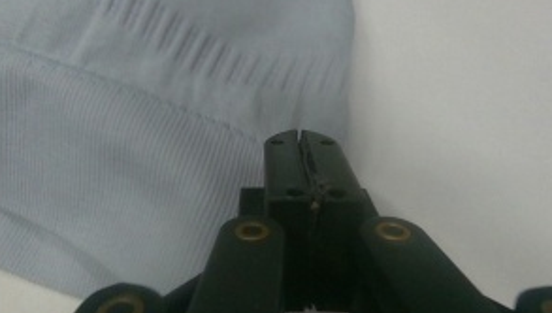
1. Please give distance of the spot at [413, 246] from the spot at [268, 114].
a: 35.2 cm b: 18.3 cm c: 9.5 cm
c
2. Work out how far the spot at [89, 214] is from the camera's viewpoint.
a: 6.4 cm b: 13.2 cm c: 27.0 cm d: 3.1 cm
b
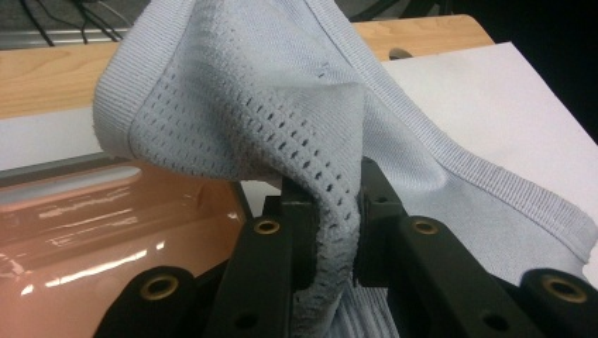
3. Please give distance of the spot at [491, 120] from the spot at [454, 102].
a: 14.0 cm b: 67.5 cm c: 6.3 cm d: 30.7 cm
c
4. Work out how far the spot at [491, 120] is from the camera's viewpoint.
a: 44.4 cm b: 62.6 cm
a
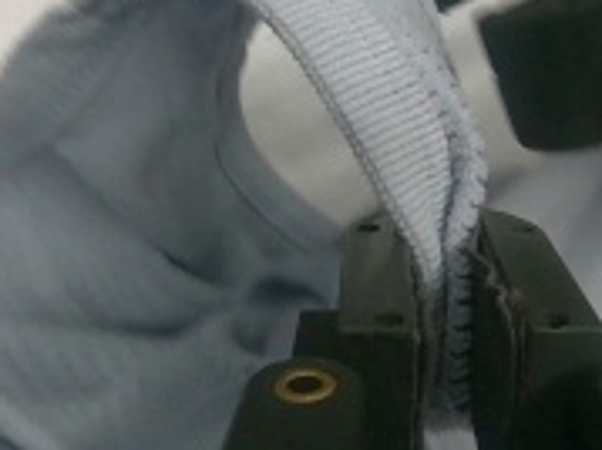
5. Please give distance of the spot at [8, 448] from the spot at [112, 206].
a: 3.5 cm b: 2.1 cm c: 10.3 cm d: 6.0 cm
d
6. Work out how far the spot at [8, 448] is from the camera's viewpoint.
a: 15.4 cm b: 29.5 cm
a
